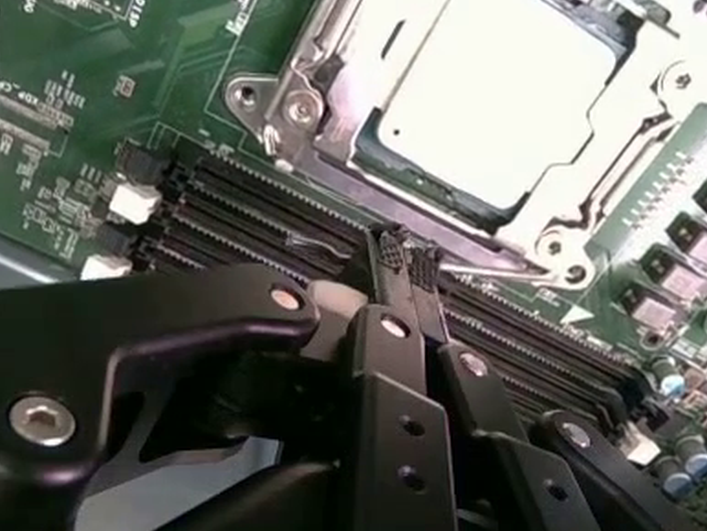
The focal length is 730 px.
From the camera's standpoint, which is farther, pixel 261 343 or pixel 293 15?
pixel 293 15

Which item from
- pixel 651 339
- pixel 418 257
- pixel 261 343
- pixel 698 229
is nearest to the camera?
pixel 261 343

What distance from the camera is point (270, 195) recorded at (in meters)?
0.178

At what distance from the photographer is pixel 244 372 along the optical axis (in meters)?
0.106

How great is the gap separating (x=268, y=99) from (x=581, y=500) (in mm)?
112

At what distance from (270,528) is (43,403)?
1.08 inches

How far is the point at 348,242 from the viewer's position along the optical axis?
0.183m

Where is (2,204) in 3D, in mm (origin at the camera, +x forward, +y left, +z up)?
(181, 88, 15)

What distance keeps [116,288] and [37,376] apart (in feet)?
0.074

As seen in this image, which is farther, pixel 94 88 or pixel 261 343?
pixel 94 88

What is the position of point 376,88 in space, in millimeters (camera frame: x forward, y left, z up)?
(160, -5, 38)

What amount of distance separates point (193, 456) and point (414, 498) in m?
0.040

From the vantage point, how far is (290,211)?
0.590 feet

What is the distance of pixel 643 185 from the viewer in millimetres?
178

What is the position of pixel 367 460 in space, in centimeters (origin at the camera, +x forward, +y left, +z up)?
(8.3, -0.2, -2.3)

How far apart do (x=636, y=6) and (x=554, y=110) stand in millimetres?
26

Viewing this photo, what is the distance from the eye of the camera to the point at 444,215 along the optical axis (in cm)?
17.7

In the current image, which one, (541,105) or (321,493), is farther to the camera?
(541,105)

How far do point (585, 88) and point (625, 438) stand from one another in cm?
9.5

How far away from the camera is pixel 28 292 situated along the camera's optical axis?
0.087 meters

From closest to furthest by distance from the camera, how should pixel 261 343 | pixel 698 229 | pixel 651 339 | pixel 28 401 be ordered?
pixel 28 401, pixel 261 343, pixel 698 229, pixel 651 339

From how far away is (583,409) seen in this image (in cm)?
20.6

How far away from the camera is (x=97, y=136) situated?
0.173 meters
